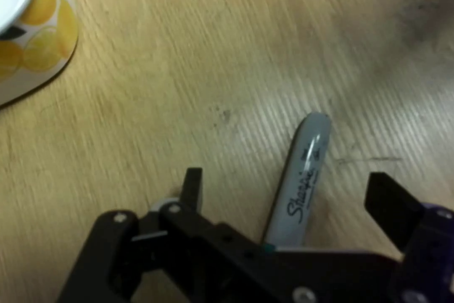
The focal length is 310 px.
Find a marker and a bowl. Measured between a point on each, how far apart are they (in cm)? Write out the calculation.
Marker: at (288, 223), depth ≈ 17.9 cm
Bowl: at (9, 51), depth ≈ 16.0 cm
Offset across the image ≈ 17.5 cm
Depth offset = 17.9 - 16.0 = 1.9 cm
Total distance = √(offset across the image² + depth offset²) = √(17.5² + 1.9²) = 17.6 cm
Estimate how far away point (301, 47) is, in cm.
21.7
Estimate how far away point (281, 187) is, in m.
0.187
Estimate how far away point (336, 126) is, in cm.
20.7
